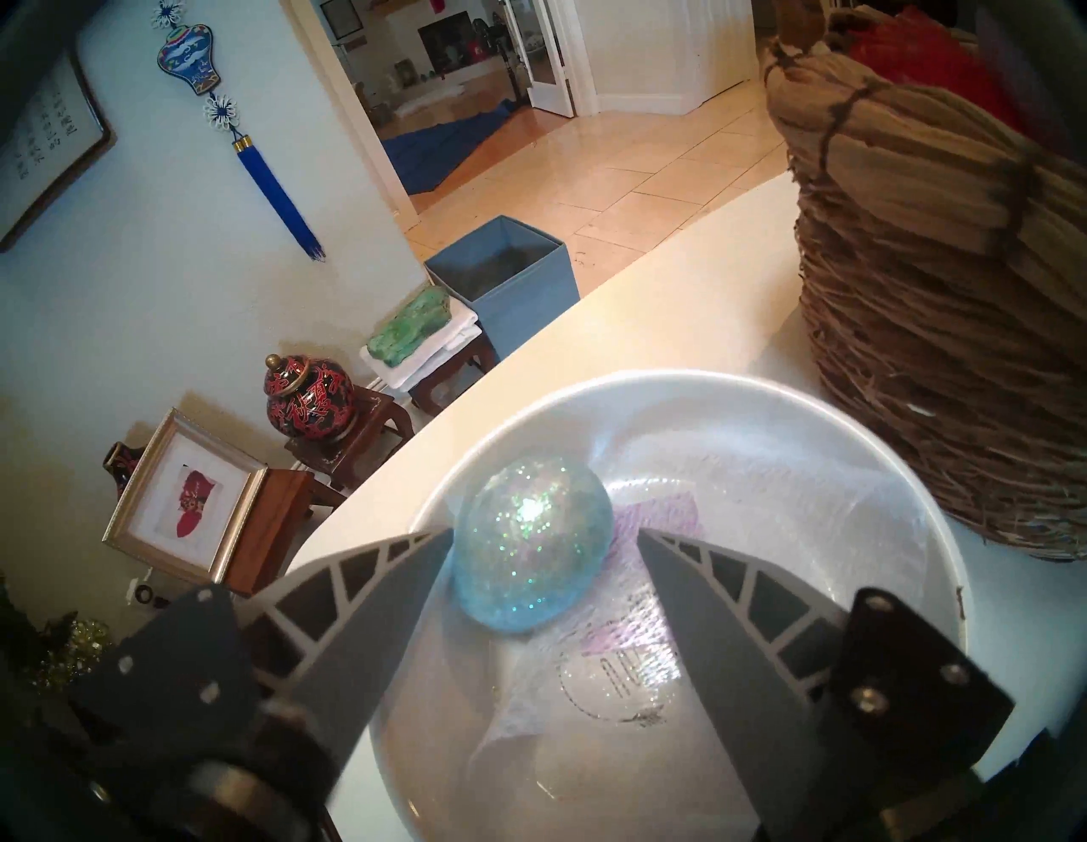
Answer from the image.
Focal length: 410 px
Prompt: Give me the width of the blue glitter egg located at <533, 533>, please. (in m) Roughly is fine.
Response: 0.04 metres

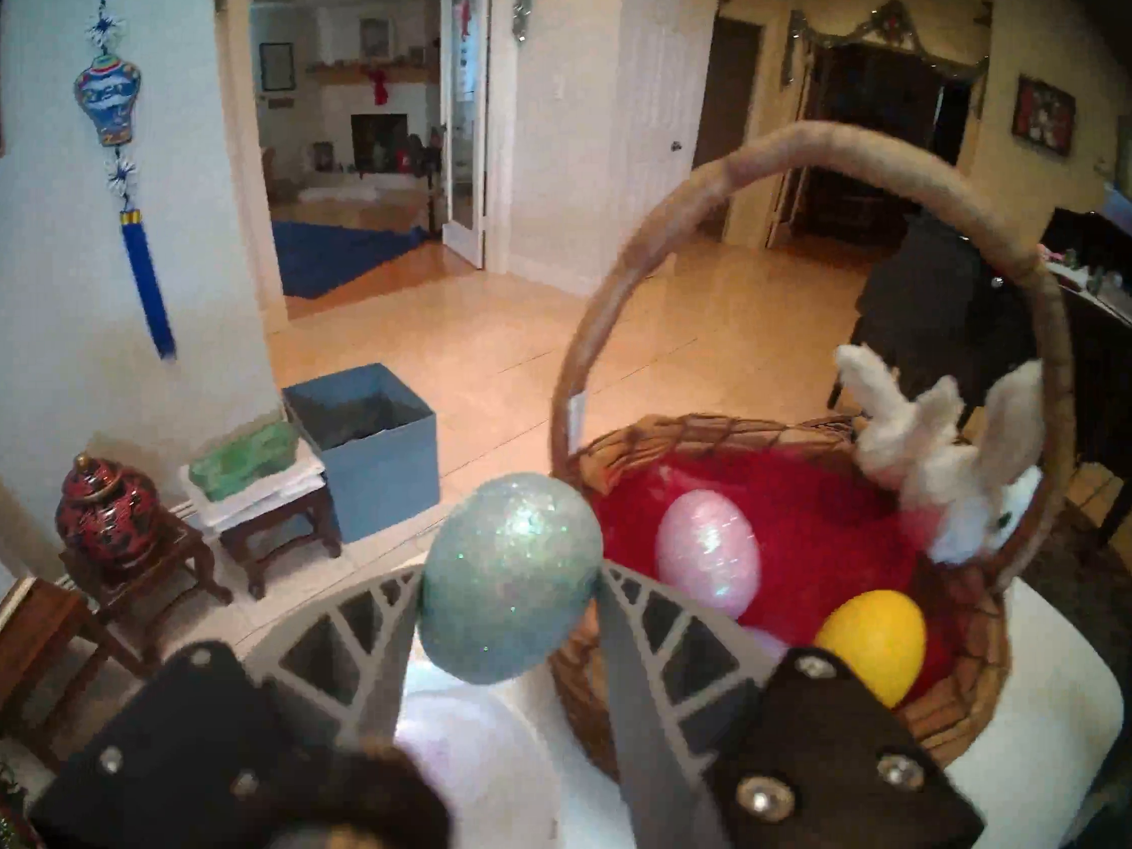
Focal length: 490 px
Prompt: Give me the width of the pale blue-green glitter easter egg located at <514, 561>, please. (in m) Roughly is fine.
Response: 0.04 metres

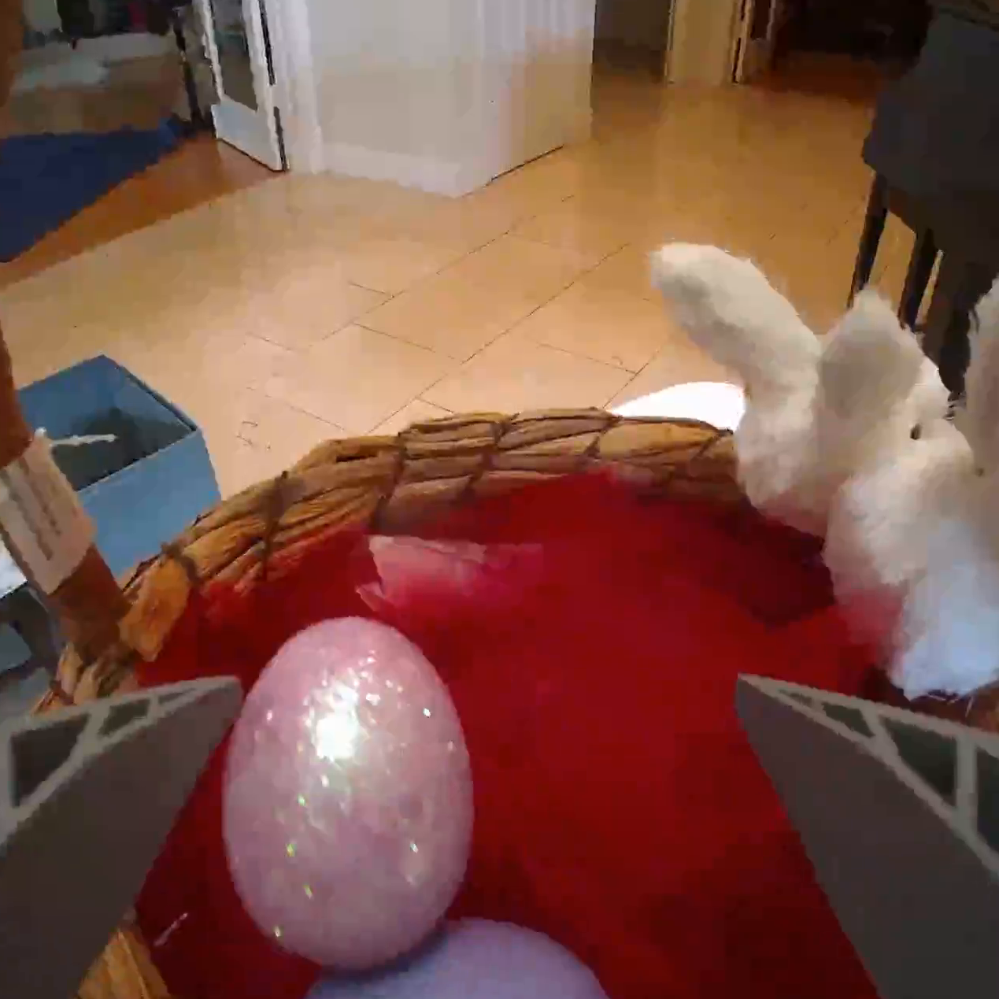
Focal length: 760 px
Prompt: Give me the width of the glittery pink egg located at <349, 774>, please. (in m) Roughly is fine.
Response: 0.04 metres

